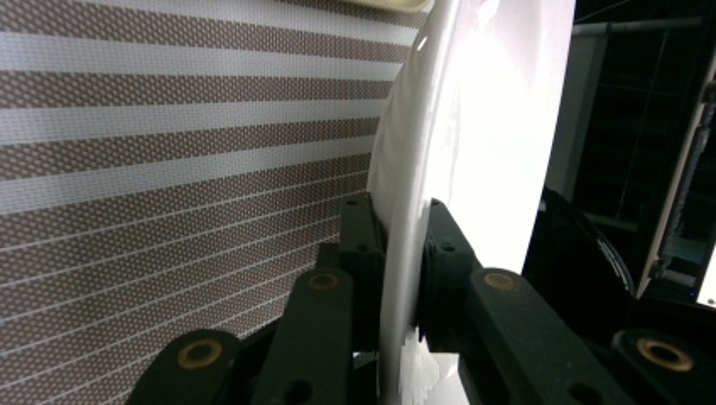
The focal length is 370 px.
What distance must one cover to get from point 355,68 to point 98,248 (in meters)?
0.155

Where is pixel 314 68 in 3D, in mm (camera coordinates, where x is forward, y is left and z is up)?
(192, 22, 71)

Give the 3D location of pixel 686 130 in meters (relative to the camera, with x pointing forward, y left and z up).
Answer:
(1.018, -0.924, 0.203)

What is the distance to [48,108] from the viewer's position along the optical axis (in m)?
0.121

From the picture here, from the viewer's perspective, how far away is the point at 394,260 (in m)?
0.073

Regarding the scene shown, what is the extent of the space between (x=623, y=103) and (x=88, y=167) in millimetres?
1868

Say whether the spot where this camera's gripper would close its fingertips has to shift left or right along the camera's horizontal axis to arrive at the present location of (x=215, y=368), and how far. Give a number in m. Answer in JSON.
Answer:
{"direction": "left", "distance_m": 0.030}

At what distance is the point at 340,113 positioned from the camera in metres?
0.212

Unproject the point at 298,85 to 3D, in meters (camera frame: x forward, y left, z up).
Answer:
(0.187, 0.030, 0.061)

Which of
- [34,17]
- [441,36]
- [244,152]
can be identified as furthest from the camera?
[244,152]

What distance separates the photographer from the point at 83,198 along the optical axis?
13.4cm

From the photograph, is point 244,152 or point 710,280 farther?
point 710,280

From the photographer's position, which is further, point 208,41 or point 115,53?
point 208,41

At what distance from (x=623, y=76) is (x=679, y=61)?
17.3 centimetres

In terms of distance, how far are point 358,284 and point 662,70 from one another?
1.810 m

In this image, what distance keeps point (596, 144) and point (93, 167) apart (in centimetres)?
186.5

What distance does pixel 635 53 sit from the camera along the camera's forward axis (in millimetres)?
1399

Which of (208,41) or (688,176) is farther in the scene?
(688,176)

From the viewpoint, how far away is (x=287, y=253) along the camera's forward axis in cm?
20.9

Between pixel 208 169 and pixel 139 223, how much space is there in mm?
36

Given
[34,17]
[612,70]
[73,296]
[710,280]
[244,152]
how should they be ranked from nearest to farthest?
1. [34,17]
2. [73,296]
3. [244,152]
4. [710,280]
5. [612,70]

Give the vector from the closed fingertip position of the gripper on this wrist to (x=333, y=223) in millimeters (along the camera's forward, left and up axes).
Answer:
(118, 23, -4)

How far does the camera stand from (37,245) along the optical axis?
128mm

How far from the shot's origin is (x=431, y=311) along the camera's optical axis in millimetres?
78

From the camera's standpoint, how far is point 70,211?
5.19 inches

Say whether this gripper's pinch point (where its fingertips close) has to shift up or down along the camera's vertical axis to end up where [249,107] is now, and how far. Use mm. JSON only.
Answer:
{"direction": "up", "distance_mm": 53}

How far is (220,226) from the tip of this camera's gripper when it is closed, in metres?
0.098
